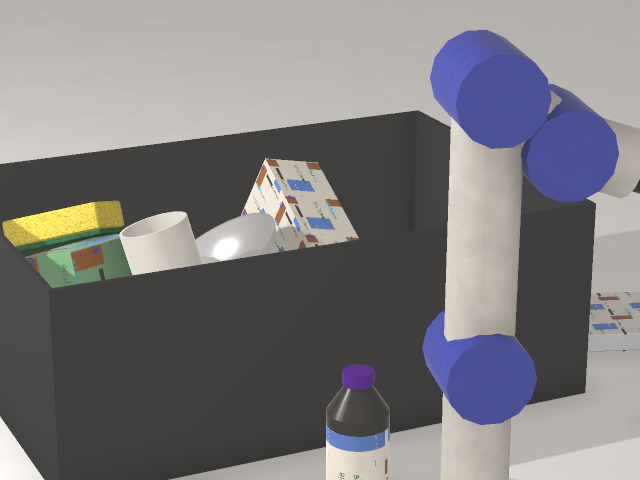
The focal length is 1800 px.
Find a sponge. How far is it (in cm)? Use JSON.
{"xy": [64, 226], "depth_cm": 194.3}
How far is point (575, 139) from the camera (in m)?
1.486
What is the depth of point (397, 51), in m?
3.446
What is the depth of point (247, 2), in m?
3.853
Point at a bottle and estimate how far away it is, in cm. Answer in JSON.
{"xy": [357, 429], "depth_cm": 169.3}
